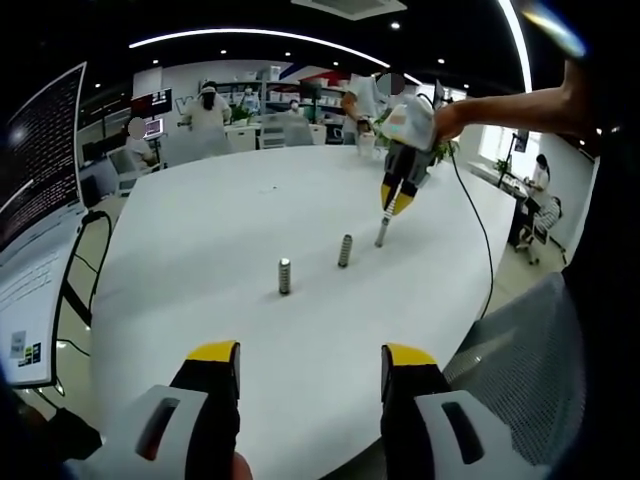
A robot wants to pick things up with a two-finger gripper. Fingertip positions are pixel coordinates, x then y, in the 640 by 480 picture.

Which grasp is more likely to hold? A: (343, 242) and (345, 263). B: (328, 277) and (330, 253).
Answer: A

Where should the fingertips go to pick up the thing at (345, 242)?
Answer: [[326, 251], [363, 253]]

